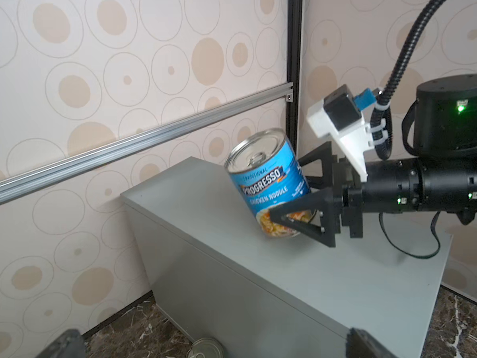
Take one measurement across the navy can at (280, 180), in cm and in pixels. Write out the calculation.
Physical span ≈ 7.8 cm
Edges: (244, 198), (301, 171)
Apparent span = √((301 − 244)² + (198 − 171)²) = 63 px
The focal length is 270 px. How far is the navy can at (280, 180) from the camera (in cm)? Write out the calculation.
Depth = focal length × physical span ÷ apparent span = 270 × 7.8 ÷ 63 = 33.4 cm
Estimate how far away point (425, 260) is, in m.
0.326
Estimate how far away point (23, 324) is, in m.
0.635
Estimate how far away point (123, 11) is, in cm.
55.0
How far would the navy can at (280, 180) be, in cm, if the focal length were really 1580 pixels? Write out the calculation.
Depth = focal length × physical span ÷ apparent span = 1580 × 7.8 ÷ 63 = 195.6 cm
